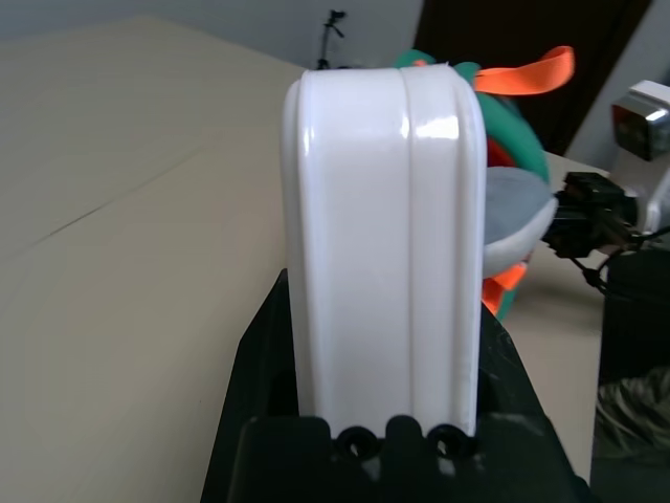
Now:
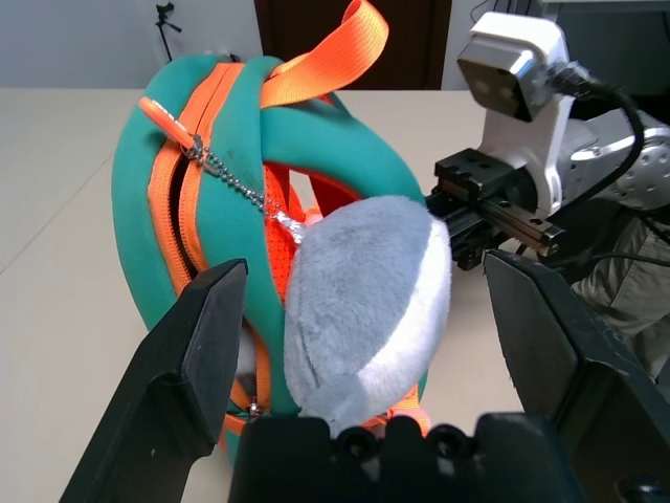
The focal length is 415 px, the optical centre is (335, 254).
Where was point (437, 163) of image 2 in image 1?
[569, 173]
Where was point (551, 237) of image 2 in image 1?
[640, 244]
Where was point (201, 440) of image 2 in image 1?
on the gripper
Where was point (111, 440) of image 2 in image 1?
on the gripper
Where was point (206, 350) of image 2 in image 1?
on the gripper
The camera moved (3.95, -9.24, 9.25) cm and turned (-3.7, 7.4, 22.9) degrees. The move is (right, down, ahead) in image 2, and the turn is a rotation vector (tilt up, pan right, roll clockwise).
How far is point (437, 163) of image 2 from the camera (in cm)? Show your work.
Same point in image 1: (569, 173)
Lens distortion: small
With the camera's turn undone = (569, 173) rotated by (3.7, -7.4, -22.9) degrees = (456, 79)
Disparity in y = 79 - 163 = -84 px
Pixels from centre = 79 - 254 = -175 px
Depth = (focal length * move down - pixels from centre * move ahead) / disparity = (415 * (-9.24) - (-175) * 9.25) / (-84) = (-3834.6 - (-1618.75)) / (-84) = -2215.85 / (-84) = 26.4 cm
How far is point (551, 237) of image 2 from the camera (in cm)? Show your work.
Same point in image 1: (640, 244)
Lens distortion: small
With the camera's turn undone = (640, 244) rotated by (3.7, -7.4, -22.9) degrees = (538, 119)
Disparity in y = 119 - 237 = -118 px
Pixels from centre = 119 - 254 = -135 px
Depth = (focal length * move down - pixels from centre * move ahead) / disparity = (415 * (-9.24) - (-135) * 9.25) / (-118) = (-3834.6 - (-1248.75)) / (-118) = -2585.85 / (-118) = 21.9 cm
